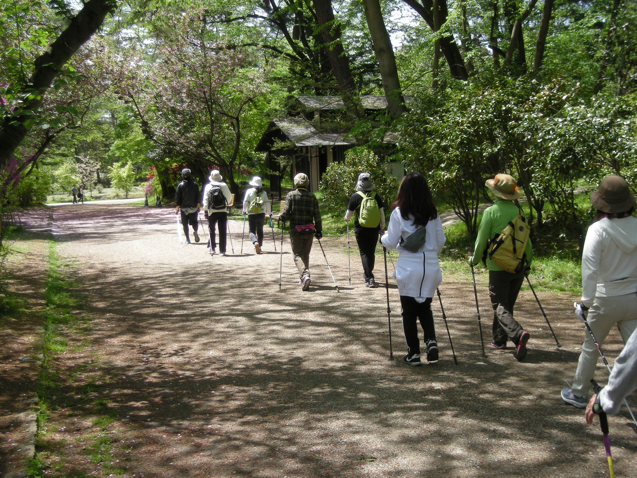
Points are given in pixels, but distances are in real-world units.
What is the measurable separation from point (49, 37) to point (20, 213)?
50.1ft

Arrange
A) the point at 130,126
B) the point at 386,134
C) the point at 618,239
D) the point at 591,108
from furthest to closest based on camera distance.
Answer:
the point at 130,126, the point at 386,134, the point at 591,108, the point at 618,239

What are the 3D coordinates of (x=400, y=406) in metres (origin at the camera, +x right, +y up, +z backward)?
(0.67, -1.37, -4.50)

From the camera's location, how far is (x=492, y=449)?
3711mm

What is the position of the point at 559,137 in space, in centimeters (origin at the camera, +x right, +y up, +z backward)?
(370, 156, -843)

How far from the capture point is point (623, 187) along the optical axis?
12.3ft

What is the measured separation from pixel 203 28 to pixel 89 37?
1899cm

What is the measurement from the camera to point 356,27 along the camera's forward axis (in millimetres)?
23203

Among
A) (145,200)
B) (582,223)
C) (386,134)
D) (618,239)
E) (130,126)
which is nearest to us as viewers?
(618,239)

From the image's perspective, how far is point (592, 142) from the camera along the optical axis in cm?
812

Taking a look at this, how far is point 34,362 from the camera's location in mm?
5707

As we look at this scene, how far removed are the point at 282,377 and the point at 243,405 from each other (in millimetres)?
698

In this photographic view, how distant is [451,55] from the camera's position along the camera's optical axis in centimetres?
1662

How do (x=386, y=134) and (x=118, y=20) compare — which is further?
(x=386, y=134)

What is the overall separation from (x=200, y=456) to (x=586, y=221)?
8.37m

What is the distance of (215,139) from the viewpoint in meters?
27.8

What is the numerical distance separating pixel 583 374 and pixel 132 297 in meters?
7.10

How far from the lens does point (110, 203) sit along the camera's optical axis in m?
47.2

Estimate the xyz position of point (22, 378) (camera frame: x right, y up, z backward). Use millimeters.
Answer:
(-2841, -1335, -5266)

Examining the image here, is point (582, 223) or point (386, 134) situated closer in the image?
point (582, 223)

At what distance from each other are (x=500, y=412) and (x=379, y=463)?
4.06ft

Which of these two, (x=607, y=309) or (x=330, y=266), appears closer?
(x=607, y=309)

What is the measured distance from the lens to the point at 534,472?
11.1ft
